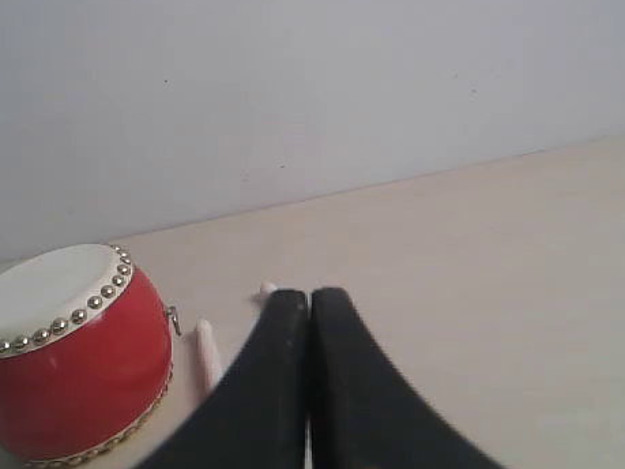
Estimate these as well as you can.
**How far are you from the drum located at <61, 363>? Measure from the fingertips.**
13.4 inches

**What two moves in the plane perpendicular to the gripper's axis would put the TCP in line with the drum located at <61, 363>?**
left 5.7 inches, down 7.5 inches

